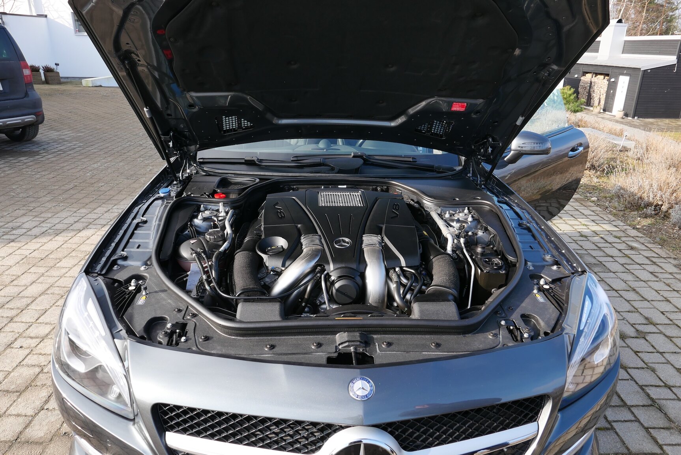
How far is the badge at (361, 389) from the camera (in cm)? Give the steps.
Endpoints: (348, 388), (374, 388)
True size: about 5.8 cm
Size in the image = 374 - 348 = 26 px
Focal length: about 450 px
Distance = focal length * true size / size in the image = 450 * 5.8 / 26 = 100.4 cm
